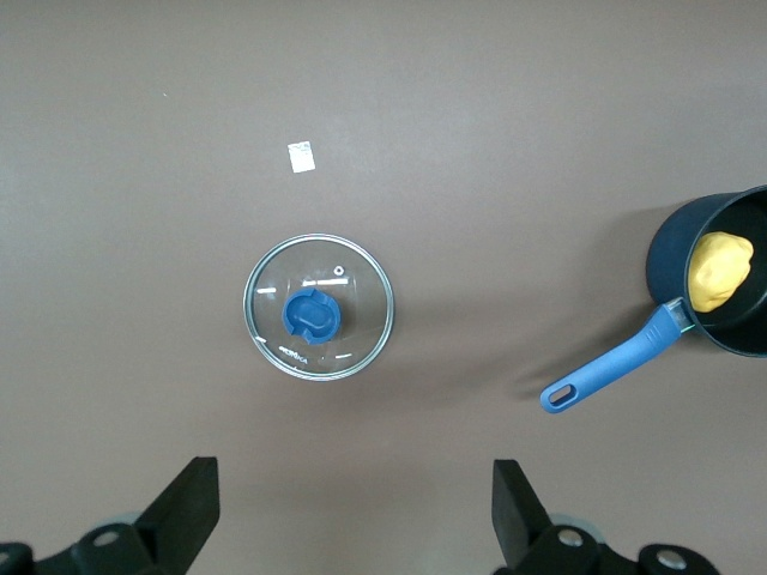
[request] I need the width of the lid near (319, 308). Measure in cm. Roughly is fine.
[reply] About 17 cm.
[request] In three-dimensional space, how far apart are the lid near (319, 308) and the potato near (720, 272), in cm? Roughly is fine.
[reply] Around 42 cm.
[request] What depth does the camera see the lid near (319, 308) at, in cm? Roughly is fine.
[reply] Its depth is about 49 cm.
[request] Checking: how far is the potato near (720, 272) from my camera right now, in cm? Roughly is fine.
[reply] Depth: 48 cm.
